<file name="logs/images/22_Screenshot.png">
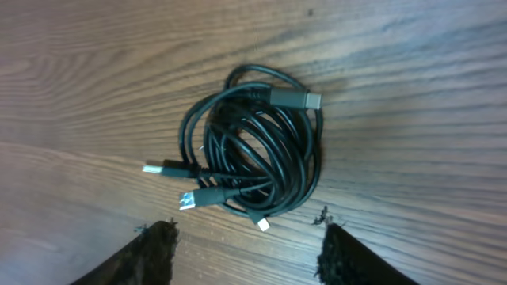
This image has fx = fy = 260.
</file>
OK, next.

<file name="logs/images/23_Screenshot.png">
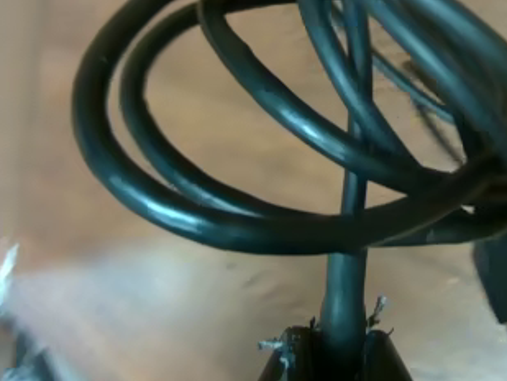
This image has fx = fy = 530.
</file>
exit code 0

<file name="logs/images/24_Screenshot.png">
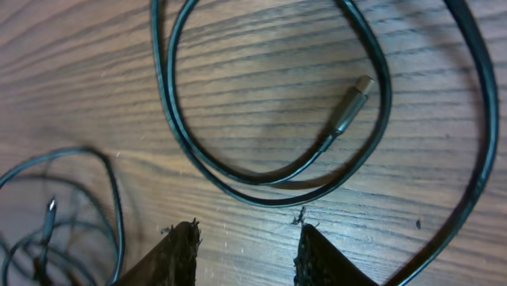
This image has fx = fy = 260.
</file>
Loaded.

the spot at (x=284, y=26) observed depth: 13.1 cm
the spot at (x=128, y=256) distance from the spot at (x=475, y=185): 25.3 cm
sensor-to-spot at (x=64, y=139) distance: 20.6 cm
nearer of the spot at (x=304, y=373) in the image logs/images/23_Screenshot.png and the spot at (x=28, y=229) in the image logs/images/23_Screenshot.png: the spot at (x=304, y=373) in the image logs/images/23_Screenshot.png
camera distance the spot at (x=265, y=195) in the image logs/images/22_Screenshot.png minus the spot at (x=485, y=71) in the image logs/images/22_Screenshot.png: 5.2 cm
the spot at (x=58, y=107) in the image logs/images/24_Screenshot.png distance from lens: 19.8 cm
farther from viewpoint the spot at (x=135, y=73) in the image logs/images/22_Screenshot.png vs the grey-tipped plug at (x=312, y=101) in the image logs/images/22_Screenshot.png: the spot at (x=135, y=73) in the image logs/images/22_Screenshot.png
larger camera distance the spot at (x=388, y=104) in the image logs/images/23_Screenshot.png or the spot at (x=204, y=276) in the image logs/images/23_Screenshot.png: the spot at (x=204, y=276) in the image logs/images/23_Screenshot.png
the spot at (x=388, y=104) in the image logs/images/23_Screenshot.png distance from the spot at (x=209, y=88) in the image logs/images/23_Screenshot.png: 23.3 cm
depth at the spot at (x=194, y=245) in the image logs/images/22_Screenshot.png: 27.1 cm
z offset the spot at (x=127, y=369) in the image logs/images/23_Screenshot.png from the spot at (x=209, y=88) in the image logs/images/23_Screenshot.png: 11.8 cm
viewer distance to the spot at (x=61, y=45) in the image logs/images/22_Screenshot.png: 30.6 cm
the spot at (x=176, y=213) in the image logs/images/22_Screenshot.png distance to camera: 27.4 cm
